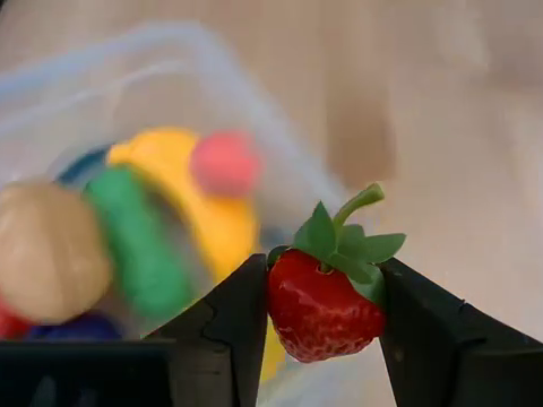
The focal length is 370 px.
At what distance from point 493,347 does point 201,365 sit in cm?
4.4

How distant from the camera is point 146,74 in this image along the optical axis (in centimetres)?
26.2

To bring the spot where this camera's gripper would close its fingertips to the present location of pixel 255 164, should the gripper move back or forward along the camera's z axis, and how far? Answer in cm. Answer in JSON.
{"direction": "forward", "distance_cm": 4.9}

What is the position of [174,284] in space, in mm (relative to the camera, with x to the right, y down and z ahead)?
(-41, 34, 157)

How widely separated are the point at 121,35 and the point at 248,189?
0.630 ft

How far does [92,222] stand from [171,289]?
42 mm

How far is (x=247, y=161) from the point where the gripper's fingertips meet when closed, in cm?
6.6

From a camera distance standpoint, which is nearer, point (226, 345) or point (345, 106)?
point (226, 345)

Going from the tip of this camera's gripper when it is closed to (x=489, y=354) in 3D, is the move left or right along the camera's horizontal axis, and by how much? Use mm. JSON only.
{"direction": "right", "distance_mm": 16}

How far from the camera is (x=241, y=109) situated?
25.4 centimetres

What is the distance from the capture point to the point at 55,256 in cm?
13.1

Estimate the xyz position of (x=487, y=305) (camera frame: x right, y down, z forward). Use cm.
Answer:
(12.5, 5.9, 20.4)

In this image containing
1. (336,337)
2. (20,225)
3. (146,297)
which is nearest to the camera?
(336,337)

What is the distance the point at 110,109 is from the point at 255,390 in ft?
0.72

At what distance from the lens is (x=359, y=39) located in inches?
11.59

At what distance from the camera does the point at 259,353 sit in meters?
0.09

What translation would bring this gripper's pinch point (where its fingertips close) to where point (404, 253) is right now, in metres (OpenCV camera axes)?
(0.064, 0.010, 0.106)

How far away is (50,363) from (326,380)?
170 millimetres

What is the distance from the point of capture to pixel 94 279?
0.14m

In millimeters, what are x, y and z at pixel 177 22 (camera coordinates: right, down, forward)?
(-73, -141, 287)

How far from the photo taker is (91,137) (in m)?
0.23

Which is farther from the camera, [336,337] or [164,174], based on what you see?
[164,174]

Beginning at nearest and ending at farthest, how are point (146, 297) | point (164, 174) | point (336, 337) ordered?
point (336, 337), point (146, 297), point (164, 174)

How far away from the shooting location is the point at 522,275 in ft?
0.70

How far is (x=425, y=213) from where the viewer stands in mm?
228

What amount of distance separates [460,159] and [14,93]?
0.30 meters

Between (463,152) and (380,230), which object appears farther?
(463,152)
